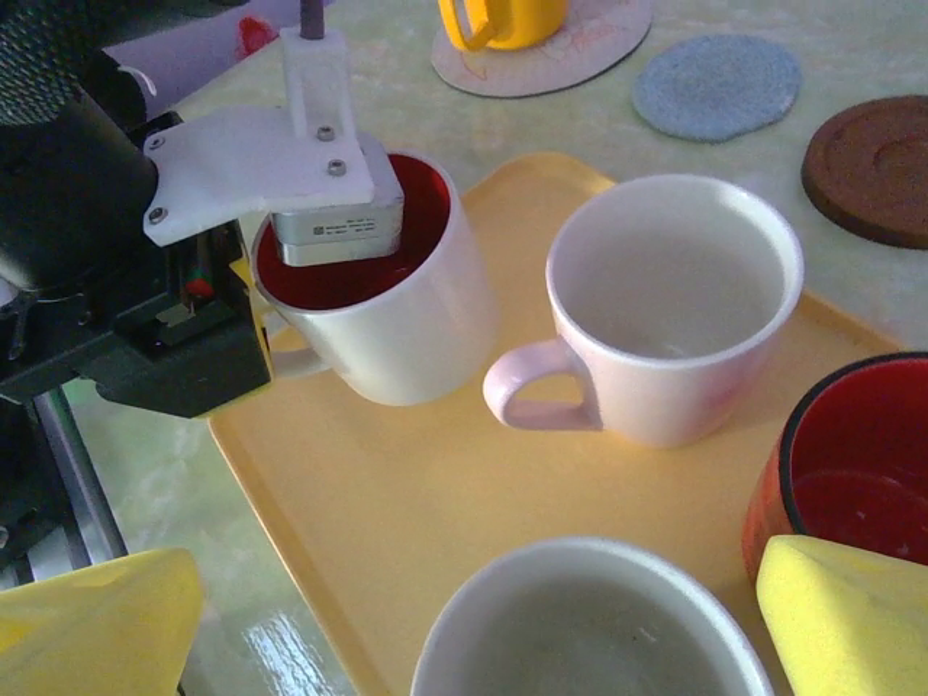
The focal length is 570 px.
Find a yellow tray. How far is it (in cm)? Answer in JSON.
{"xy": [379, 508], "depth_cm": 27.2}
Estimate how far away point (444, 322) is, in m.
0.219
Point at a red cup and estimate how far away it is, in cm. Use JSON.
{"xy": [848, 464], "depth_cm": 22.1}
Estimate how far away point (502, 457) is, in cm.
27.2
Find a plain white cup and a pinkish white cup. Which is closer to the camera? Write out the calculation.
Plain white cup: at (595, 625), depth ≈ 19.9 cm
Pinkish white cup: at (674, 334), depth ≈ 26.8 cm
Compare the depths: 19.9 < 26.8
Answer: plain white cup
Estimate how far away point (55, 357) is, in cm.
15.9
